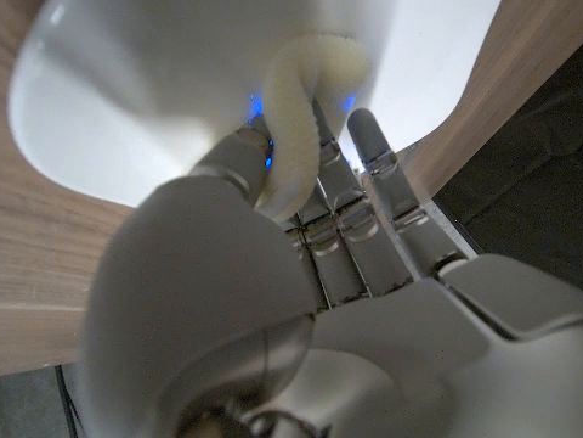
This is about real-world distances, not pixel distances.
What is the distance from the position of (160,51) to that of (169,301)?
70mm

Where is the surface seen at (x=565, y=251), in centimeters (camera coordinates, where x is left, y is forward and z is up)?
(-54.5, 49.6, -5.9)

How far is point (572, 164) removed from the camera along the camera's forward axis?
425 mm

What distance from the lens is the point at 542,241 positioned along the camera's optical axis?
20.97 inches

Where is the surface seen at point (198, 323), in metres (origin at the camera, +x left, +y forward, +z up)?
(0.015, 0.045, -0.016)

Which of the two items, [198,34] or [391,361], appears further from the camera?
[198,34]

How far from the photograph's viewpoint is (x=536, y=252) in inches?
21.79

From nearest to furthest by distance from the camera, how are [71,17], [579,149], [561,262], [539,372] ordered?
1. [539,372]
2. [71,17]
3. [579,149]
4. [561,262]

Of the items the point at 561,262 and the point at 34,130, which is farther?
the point at 561,262

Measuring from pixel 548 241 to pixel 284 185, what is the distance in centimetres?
68.4

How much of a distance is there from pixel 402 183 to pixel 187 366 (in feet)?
0.338

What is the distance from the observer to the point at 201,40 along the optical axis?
3.36 inches

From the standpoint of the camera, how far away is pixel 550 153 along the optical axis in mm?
442

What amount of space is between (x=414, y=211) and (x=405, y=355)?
0.214 feet

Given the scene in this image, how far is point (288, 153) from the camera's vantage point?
0.095 metres

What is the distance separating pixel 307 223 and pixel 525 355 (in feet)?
0.254

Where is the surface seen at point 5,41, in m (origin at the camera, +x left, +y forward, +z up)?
(0.067, 0.070, 0.038)

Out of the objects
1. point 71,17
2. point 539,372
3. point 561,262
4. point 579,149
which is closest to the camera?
point 539,372

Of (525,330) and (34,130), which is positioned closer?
(525,330)

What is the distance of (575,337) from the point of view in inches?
1.74

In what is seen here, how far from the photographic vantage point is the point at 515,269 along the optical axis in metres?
0.058

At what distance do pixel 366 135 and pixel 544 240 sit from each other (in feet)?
2.097

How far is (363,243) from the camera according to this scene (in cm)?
9.7
